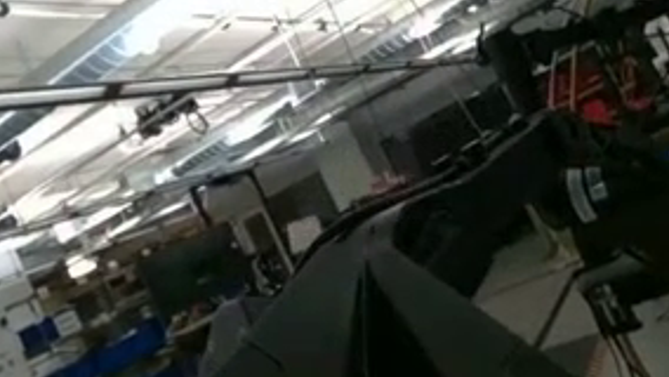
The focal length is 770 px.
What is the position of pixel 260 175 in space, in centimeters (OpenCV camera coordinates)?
(-48.6, -8.8, 489.6)

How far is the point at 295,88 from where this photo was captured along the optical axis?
4.849 metres

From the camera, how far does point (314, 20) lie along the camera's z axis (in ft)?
15.329

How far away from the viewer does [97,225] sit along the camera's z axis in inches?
191.84

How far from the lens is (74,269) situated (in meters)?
4.819

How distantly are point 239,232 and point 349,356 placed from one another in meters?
4.774

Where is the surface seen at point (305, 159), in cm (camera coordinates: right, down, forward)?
(-19.9, -19.4, 490.3)

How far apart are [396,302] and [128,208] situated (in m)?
4.951

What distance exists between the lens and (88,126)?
4641 millimetres

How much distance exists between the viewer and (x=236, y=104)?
484.6 cm

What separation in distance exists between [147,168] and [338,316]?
5011 mm

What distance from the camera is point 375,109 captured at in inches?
190.97

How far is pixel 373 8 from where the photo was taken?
4.666 m

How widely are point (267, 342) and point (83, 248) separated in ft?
16.604

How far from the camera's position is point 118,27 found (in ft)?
11.716

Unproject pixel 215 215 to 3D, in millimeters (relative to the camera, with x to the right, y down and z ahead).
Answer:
(-771, 168, 4877)
